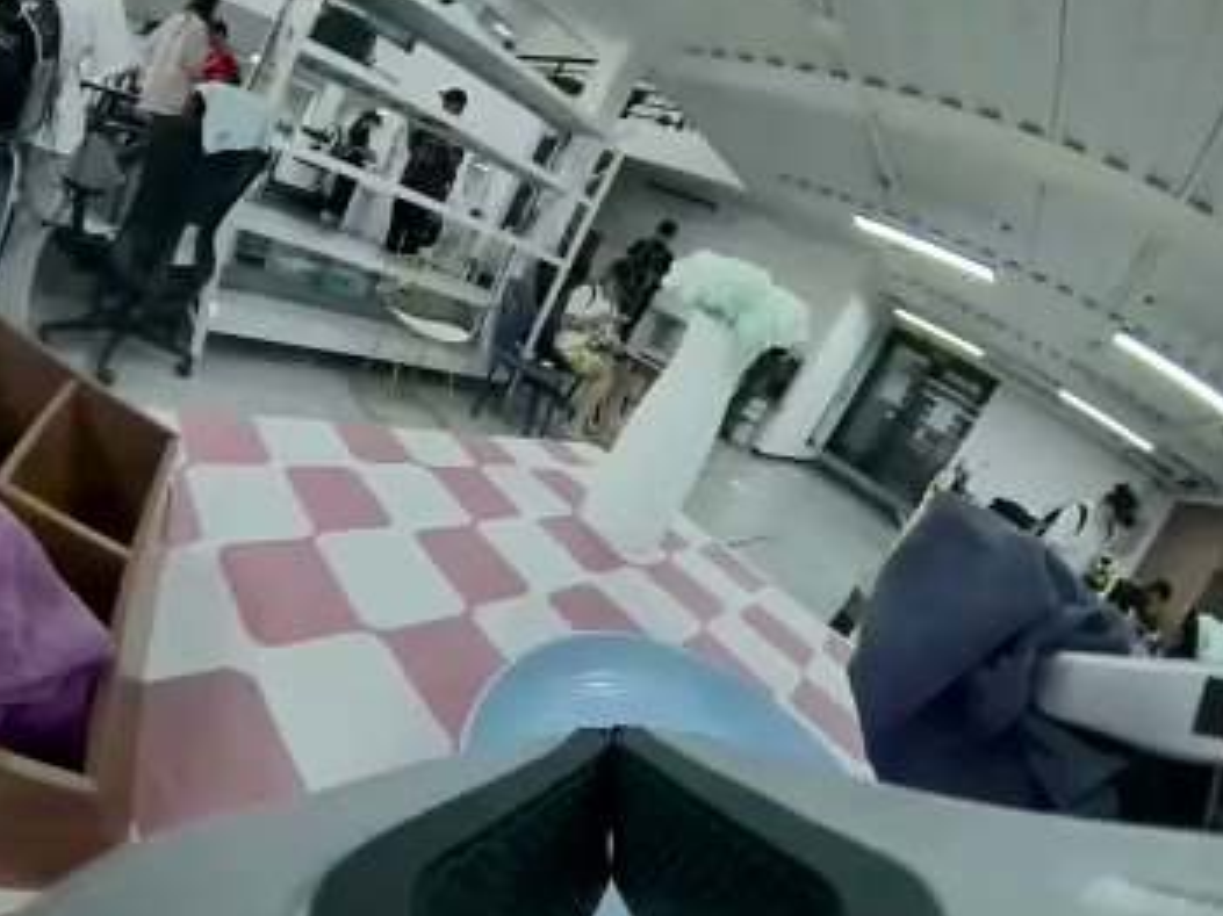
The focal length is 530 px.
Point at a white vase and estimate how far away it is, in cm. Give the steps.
Pixel: (653, 464)
Endpoints: (635, 415), (707, 458)
Span in the image = √((707 − 635)² + (458 − 415)²) = 84 px
Actual span ≈ 8.2 cm
Depth = focal length × actual span / span in the image = 530 × 8.2 / 84 = 51.7 cm
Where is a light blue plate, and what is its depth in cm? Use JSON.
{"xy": [583, 680], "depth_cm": 30.0}
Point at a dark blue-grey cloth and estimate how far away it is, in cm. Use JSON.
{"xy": [970, 600], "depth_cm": 16.6}
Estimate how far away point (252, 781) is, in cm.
16.9
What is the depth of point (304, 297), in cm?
263.9
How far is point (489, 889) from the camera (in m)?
0.066
